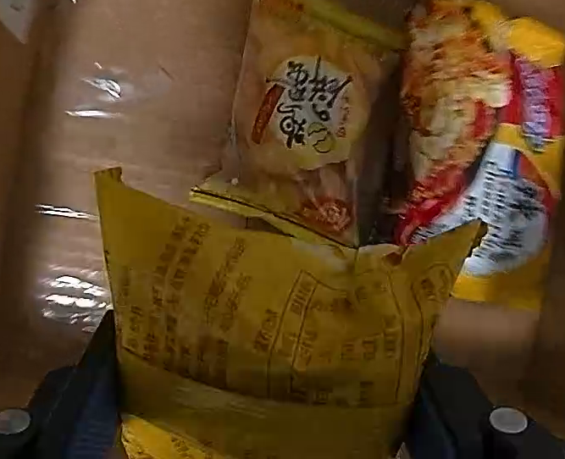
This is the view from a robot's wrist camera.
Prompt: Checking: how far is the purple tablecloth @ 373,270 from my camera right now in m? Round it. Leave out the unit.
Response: Not visible.

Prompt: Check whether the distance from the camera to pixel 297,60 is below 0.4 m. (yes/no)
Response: Yes.

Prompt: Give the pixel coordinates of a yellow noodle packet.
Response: 490,141

